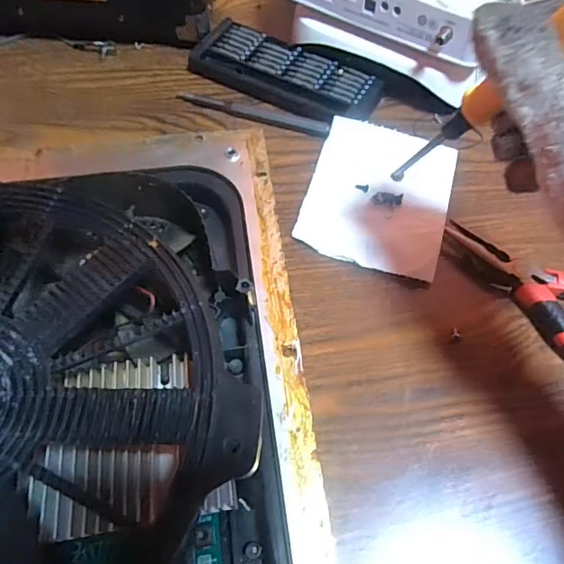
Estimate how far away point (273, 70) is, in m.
0.385
